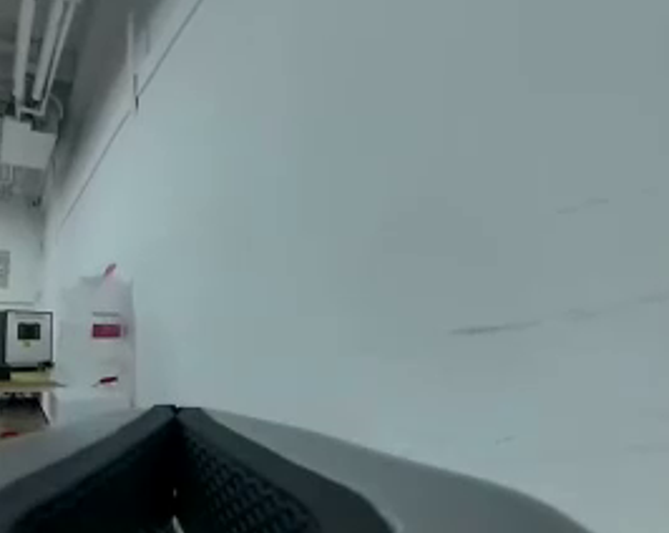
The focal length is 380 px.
Which one is farther, camera-wise: the surface at column 393, row 23 or the surface at column 494, row 11?

the surface at column 393, row 23

Camera-to-surface at column 418, row 230 range? A rough figure will do.

553 mm

Can you tell if the surface at column 71, row 182 is more than 1400 mm away from the camera? Write 1 for yes and 0 for no.

1

Report the depth value at the surface at column 6, row 408. A rough figure will do.

3229 mm

